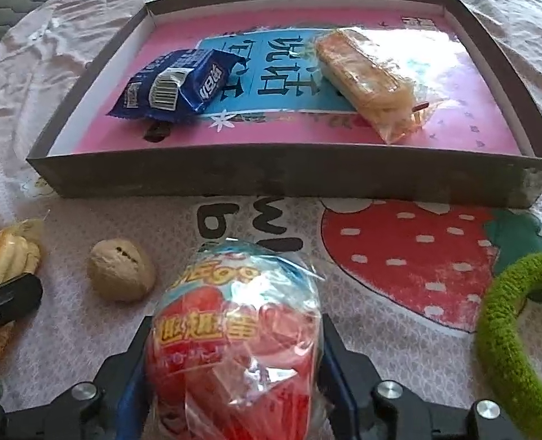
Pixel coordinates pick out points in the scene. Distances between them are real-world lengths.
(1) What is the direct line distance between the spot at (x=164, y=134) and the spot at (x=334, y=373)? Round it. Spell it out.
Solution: Eighteen centimetres.
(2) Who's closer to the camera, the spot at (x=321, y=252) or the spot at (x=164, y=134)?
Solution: The spot at (x=321, y=252).
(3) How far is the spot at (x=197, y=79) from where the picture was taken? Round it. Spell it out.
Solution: Twenty centimetres.
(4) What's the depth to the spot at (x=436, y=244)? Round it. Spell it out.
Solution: Fifteen centimetres.
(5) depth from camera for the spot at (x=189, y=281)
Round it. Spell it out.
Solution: Nine centimetres.
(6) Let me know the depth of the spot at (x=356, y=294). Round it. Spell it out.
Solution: Fourteen centimetres.
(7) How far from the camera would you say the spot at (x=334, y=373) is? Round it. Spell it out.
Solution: Eight centimetres.
